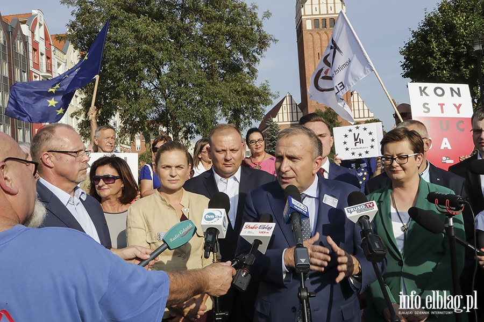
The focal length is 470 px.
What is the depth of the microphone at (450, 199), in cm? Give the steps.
Opposite edges: (427, 194), (465, 204)
Real size across the view ≈ 26.0 cm
Size in pixels = sqrt((465 - 427)^2 + (204 - 194)^2) = 39 px
Depth = focal length * real size / size in pixels = 470 * 26.0 / 39 = 313.3 cm
